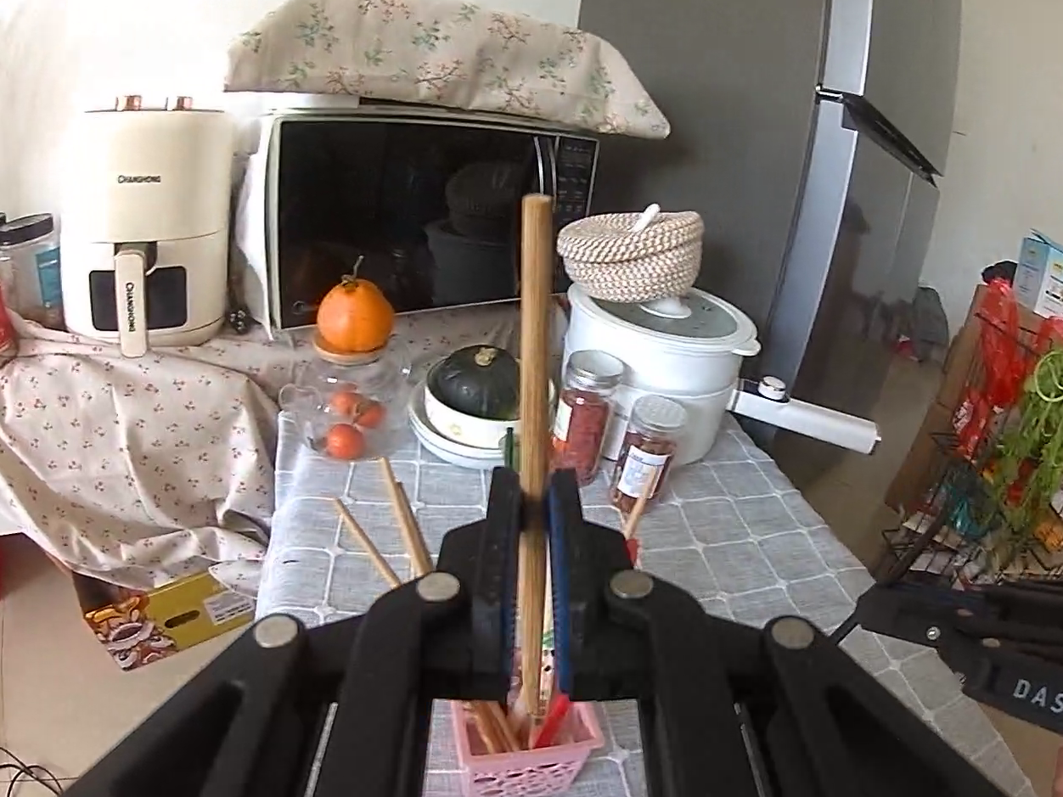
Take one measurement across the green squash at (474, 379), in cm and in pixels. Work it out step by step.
True span ≈ 8.2 cm
Opposite edges: (474, 345), (474, 416)
Apparent span = 416 − 345 = 71 px
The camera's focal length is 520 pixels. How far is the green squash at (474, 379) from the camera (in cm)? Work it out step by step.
Distance = focal length × true span ÷ apparent span = 520 × 8.2 ÷ 71 = 60.1 cm
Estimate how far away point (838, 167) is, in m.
0.593
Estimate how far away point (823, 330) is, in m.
0.713
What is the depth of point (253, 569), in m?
0.577
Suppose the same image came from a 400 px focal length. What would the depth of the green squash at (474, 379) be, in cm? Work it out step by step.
Distance = focal length × true span ÷ apparent span = 400 × 8.2 ÷ 71 = 46.2 cm
